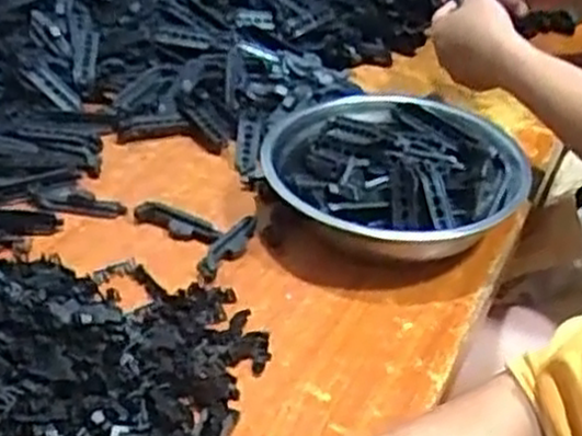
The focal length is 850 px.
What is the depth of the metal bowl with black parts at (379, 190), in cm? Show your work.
Edge pixels: (258, 156), (527, 199)
True size ≈ 21.8 cm
Size in pixels = √((527 − 258)² + (199 − 156)²) = 272 px
Depth = focal length × true size / size in pixels = 850 × 21.8 / 272 = 68.1 cm
